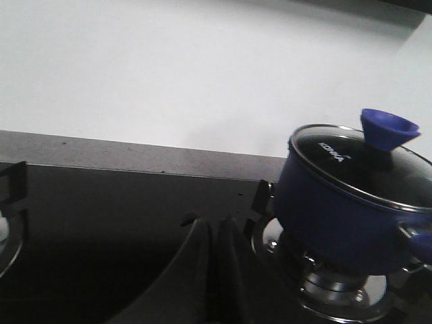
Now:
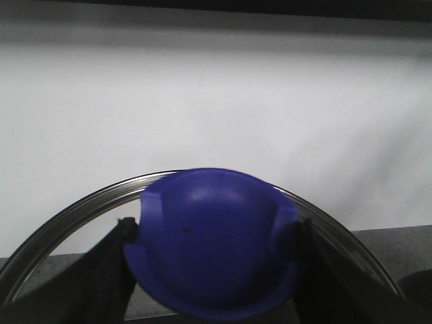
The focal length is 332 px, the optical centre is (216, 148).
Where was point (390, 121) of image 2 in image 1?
[327, 68]
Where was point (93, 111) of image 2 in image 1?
[124, 22]
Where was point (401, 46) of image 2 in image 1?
[336, 11]
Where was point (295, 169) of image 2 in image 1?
[258, 95]
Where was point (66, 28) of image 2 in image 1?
out of view
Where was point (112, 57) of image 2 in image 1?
out of view
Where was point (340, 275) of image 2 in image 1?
on the gripper
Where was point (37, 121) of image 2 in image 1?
[84, 23]
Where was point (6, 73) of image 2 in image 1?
out of view
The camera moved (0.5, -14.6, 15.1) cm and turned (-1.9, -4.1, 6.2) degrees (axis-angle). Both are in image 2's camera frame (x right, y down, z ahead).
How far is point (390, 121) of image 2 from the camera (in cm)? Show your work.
Same point in image 1: (327, 68)
Lens distortion: small
Without the rotation = (327, 68) rotated by (1.9, 4.1, -6.2) degrees = (345, 41)
Parallax in y = 41 - 121 = -80 px
Pixels from centre = 41 - 148 = -107 px
Depth = (focal length * move down - pixels from centre * move ahead) / parallax = (332 * (-14.6) - (-107) * 15.1) / (-80) = (-4847.2 - (-1615.7)) / (-80) = -3231.5 / (-80) = 40.4 cm
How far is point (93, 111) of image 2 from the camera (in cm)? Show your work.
Same point in image 1: (124, 22)
Lens distortion: small
Without the rotation = (124, 22) rotated by (1.9, 4.1, -6.2) degrees = (135, 21)
Parallax in y = 21 - 111 = -90 px
Pixels from centre = 21 - 148 = -127 px
Depth = (focal length * move down - pixels from centre * move ahead) / parallax = (332 * (-14.6) - (-127) * 15.1) / (-90) = (-4847.2 - (-1917.7)) / (-90) = -2929.5 / (-90) = 32.5 cm
